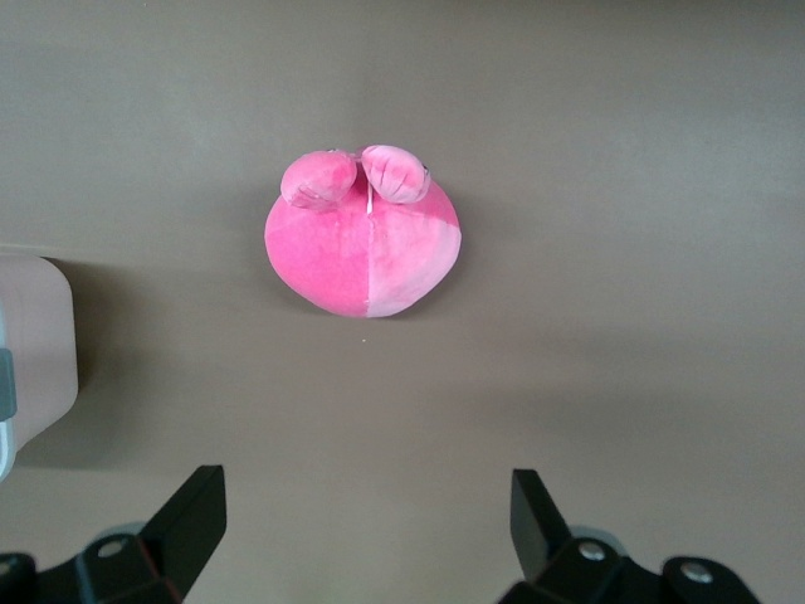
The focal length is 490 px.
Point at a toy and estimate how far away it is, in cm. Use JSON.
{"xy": [365, 246], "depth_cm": 40.9}
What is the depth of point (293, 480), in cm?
60.0
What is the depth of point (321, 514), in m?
0.610
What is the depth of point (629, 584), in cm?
10.0
